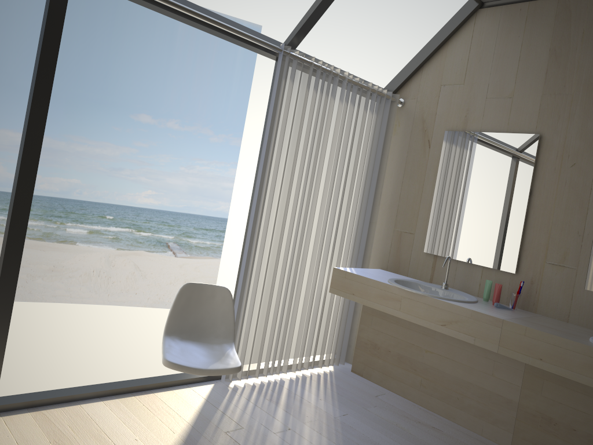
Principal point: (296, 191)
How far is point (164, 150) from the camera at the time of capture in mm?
13047

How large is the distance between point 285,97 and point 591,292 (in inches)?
81.9

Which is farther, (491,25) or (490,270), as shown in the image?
(491,25)

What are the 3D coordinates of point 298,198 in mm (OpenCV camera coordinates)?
(13, 43, 3299)

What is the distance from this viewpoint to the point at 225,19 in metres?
2.96

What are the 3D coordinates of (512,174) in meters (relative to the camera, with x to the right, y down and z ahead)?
(1.36, -0.11, 3.23)

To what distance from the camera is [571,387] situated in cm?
274

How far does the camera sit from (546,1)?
10.6 feet

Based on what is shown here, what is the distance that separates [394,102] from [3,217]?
415 inches

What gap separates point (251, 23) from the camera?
13752 mm

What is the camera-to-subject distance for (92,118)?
12.2m

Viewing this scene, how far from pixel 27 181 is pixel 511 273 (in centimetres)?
275

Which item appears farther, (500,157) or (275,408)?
(500,157)

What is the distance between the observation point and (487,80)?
346 cm

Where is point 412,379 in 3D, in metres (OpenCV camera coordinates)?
(0.78, 1.25, 3.43)

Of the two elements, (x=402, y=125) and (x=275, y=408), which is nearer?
(x=275, y=408)

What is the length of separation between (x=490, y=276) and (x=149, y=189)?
429 inches

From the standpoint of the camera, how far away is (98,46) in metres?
12.1

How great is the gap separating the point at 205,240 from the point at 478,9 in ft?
36.2

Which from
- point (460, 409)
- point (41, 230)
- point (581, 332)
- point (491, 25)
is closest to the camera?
point (581, 332)

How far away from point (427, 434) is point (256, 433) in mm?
1028

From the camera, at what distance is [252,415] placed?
2782 millimetres

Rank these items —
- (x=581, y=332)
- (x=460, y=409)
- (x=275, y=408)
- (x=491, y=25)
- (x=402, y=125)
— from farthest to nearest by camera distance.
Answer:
(x=402, y=125) > (x=491, y=25) > (x=460, y=409) > (x=275, y=408) > (x=581, y=332)
